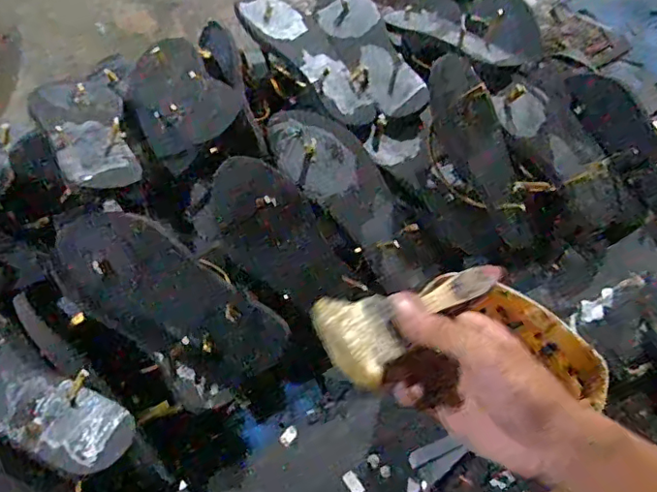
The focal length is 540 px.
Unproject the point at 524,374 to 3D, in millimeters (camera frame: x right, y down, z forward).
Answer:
(116, 76, 321)

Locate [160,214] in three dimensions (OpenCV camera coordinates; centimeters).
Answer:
(-17.5, -3.3, 56.5)

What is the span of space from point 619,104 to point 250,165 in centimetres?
51.3

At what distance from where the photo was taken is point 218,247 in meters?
0.580

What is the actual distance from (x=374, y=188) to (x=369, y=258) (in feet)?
0.266

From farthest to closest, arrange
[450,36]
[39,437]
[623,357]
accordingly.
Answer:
[450,36], [623,357], [39,437]

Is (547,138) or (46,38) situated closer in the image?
(547,138)

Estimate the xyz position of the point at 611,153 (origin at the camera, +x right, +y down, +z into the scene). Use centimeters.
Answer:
(36.9, -12.0, 70.7)

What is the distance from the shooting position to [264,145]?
0.583 meters

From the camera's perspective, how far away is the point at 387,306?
0.343 meters

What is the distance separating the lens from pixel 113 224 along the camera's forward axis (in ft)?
1.787

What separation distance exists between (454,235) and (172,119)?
0.341 meters

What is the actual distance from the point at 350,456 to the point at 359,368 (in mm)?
283

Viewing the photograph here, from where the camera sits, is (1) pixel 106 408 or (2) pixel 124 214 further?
(2) pixel 124 214

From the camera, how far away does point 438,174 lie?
2.098ft

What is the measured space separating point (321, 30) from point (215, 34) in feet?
0.468

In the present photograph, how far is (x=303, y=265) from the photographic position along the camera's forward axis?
0.589 metres

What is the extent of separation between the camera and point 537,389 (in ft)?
1.043

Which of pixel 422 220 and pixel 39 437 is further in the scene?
pixel 422 220

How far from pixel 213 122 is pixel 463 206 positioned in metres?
0.299

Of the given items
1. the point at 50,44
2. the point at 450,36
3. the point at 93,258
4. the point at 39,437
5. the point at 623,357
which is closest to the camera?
the point at 39,437

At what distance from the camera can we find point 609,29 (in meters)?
0.857

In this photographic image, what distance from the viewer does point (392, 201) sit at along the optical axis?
24.61 inches
